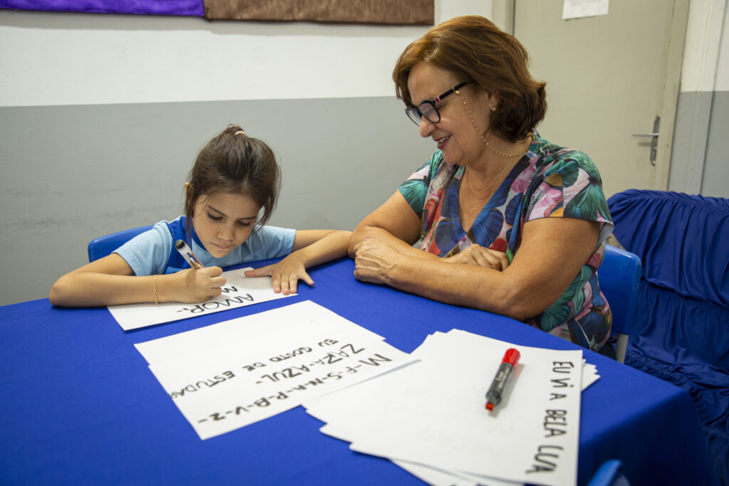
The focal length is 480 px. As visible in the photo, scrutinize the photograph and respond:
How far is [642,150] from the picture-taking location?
2811mm

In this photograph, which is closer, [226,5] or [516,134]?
[516,134]

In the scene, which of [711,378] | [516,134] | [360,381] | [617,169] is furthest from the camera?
[617,169]

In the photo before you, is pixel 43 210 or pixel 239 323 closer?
pixel 239 323

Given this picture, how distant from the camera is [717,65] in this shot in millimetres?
2449

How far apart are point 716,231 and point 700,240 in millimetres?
60

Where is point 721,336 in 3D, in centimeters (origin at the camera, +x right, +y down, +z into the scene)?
(126, 33, 169)

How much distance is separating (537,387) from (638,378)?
6.5 inches

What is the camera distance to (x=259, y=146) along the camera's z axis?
1406mm

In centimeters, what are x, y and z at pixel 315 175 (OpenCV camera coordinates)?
(-30, -41, 292)

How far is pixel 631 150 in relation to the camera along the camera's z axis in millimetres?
2861

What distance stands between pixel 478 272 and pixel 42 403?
2.77 feet

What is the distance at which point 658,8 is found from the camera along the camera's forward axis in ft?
8.54

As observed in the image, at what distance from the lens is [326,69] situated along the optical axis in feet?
9.27

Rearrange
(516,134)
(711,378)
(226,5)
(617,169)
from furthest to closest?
1. (617,169)
2. (226,5)
3. (711,378)
4. (516,134)

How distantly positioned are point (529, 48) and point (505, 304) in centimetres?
297

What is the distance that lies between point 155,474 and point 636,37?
3.17m

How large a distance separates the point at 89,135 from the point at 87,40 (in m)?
0.42

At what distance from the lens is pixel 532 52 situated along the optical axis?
339cm

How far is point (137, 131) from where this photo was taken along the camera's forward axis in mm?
2352

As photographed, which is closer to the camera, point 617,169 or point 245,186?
point 245,186

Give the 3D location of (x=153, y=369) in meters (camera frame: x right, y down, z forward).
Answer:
(-0.36, 0.21, 0.81)

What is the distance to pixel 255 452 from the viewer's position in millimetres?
594
